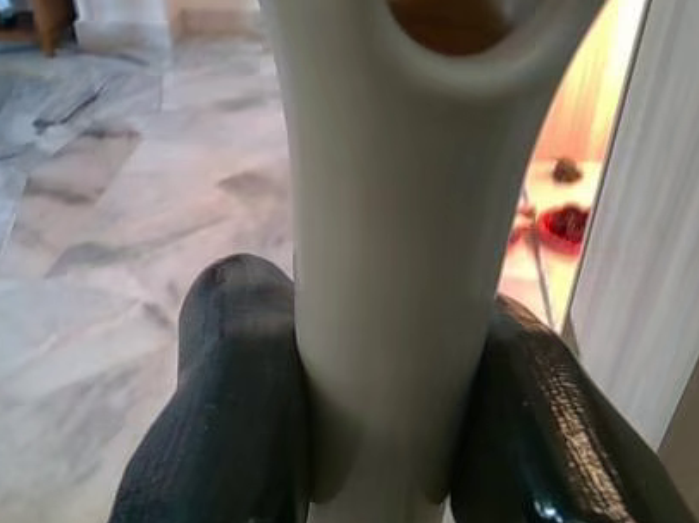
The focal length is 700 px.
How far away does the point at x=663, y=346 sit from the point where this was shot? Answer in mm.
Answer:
about 738 mm
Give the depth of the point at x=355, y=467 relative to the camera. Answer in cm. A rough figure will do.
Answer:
about 8 cm
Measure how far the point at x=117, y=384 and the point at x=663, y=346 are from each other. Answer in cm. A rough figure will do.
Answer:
about 80 cm
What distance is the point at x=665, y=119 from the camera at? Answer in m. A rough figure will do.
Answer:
about 0.78 m
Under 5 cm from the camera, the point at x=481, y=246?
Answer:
no
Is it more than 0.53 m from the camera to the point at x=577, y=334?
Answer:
yes
